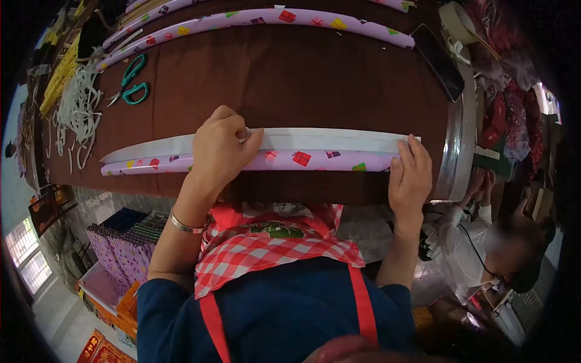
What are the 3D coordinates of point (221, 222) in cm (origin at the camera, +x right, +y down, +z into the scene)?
(-13.5, 8.0, 37.3)

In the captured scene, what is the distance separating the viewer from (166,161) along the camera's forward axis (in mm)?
276

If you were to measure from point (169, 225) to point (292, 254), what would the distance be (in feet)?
0.605

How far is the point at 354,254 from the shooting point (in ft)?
0.746

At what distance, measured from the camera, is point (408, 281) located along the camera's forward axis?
11.17 inches

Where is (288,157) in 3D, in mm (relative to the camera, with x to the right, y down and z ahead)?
(5, -40, 268)

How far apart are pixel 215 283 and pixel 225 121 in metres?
0.194

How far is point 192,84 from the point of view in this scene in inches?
10.27

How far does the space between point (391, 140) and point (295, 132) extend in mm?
168

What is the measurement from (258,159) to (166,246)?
0.633 ft

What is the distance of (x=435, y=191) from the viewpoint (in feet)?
0.967

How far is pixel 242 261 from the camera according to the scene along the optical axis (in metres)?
0.178

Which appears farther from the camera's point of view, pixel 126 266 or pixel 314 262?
pixel 126 266

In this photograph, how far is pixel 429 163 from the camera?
0.247 metres

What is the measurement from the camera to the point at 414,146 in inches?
9.99

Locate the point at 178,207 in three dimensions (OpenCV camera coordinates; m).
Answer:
(-0.149, 0.031, 0.228)

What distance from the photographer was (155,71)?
0.815ft

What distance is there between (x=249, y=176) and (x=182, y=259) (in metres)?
0.222

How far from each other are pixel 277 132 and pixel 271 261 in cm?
19.0
